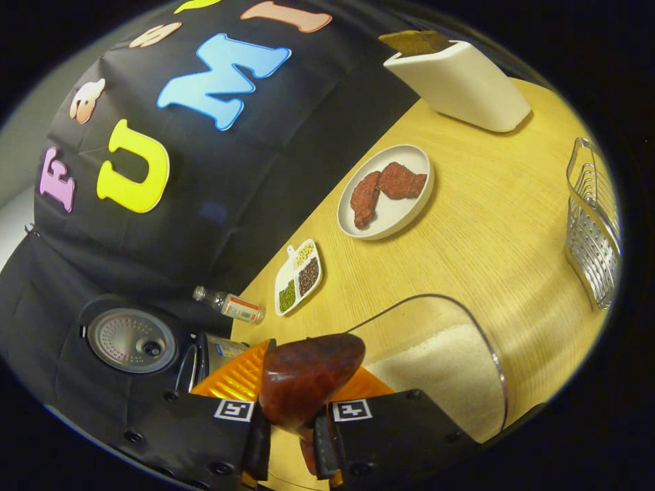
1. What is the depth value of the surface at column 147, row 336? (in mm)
Somewhere near 285 mm.
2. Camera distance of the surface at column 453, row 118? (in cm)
It's about 31.0 cm away.
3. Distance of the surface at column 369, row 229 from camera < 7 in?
no
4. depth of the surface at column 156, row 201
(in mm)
It's about 520 mm away.
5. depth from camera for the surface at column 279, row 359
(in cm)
It's 6.3 cm away.
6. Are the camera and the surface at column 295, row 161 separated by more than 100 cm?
no
